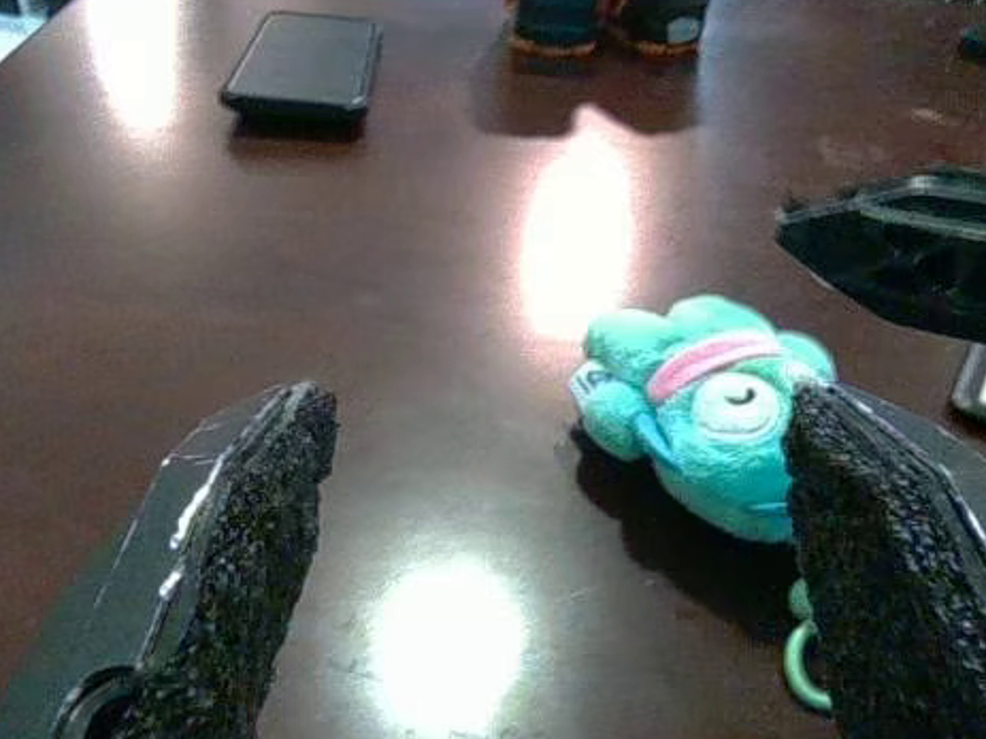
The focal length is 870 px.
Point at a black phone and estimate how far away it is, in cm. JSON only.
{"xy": [307, 67], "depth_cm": 46.5}
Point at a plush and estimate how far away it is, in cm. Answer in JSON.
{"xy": [686, 388], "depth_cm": 23.7}
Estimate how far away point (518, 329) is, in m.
0.313
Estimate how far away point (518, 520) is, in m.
0.240
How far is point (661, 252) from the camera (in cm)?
36.4
